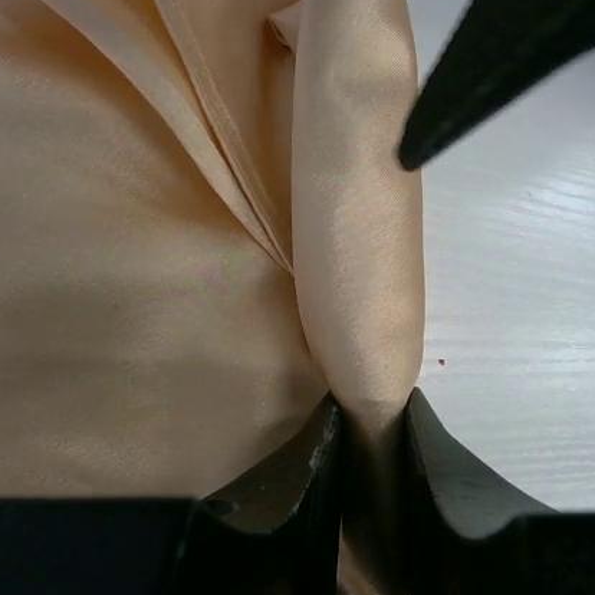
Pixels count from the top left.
How far is the fingertip position from the beige cloth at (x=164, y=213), in centimeters? Format: JSON

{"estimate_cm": 7.2}

